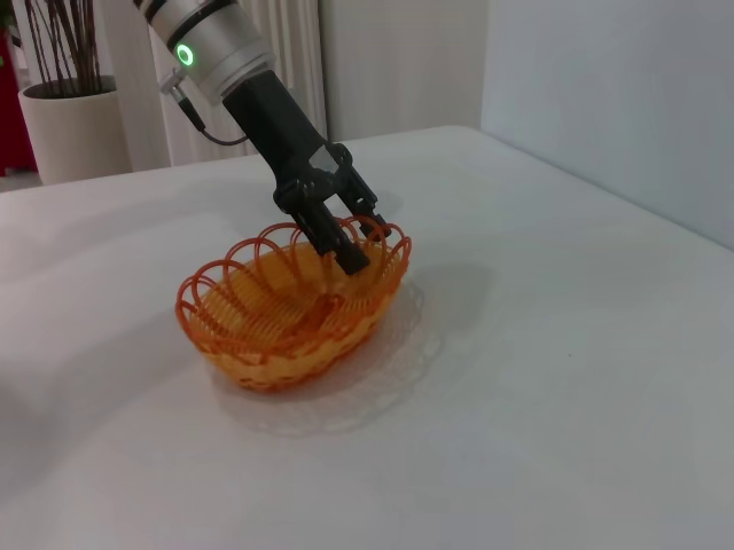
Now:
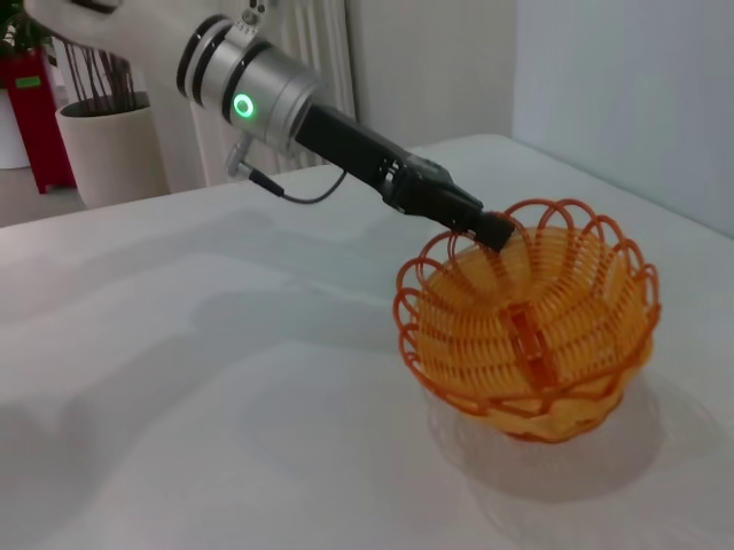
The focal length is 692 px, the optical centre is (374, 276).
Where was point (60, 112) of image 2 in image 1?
[23, 93]
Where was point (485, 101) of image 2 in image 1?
[453, 94]
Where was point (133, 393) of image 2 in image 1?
[91, 362]
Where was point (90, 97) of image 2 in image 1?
[54, 79]
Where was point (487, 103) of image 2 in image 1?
[455, 96]
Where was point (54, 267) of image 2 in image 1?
[13, 240]
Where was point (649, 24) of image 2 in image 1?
[611, 19]
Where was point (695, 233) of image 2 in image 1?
[649, 223]
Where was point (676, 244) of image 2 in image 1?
[630, 233]
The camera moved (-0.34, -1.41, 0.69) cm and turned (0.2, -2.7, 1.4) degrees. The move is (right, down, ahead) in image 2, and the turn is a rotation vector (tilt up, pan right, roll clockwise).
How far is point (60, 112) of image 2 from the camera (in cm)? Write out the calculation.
In image 1: (23, 93)
Lens distortion: small
Without the rotation = (23, 93) rotated by (-0.2, 2.7, -1.4) degrees = (59, 108)
Shift in y = 108 - 112 = -4 px, too small to triangulate
Estimated depth ~ 184.7 cm
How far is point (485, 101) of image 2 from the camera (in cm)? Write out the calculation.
In image 1: (453, 94)
Lens distortion: small
Without the rotation = (453, 94) rotated by (-0.2, 2.7, -1.4) degrees = (482, 93)
Shift in y = 93 - 101 = -8 px, too small to triangulate
Estimated depth ~ 101.4 cm
